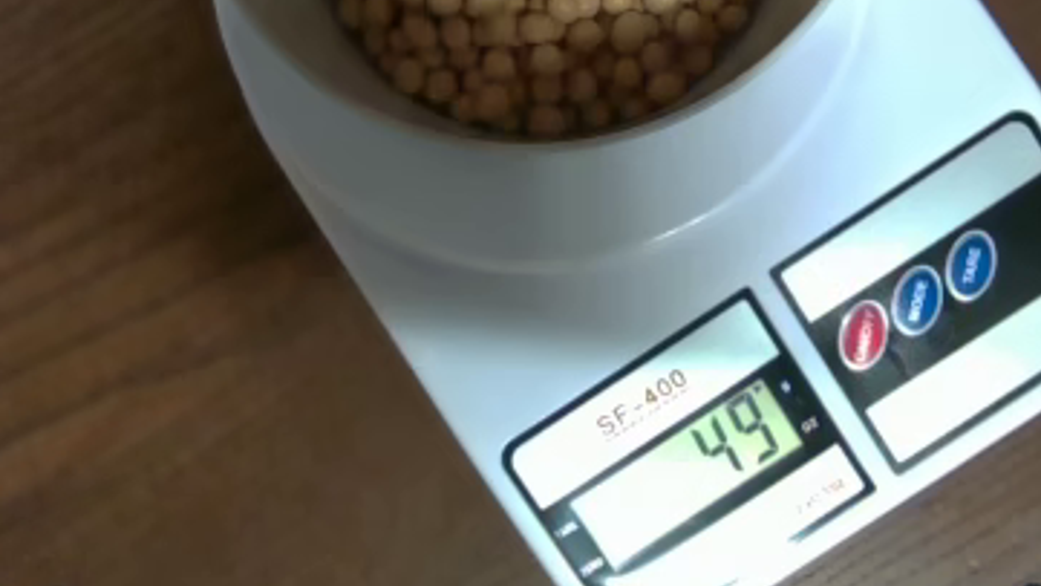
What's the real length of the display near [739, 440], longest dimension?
5.1 cm
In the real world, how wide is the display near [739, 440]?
1.7 cm
